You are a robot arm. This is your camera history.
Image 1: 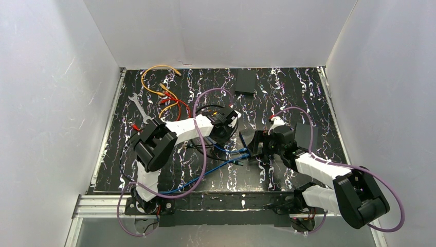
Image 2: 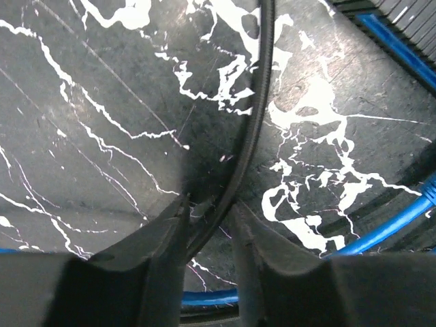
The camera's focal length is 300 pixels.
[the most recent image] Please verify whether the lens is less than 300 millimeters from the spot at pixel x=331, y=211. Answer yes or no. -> Yes
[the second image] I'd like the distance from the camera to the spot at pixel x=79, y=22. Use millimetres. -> Its depth is about 115 millimeters.
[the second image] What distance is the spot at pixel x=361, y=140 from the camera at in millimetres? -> 134 millimeters from the camera.
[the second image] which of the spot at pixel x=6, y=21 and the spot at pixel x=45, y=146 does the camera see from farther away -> The more distant is the spot at pixel x=45, y=146.
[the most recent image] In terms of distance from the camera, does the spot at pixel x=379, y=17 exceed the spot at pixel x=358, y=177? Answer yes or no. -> No
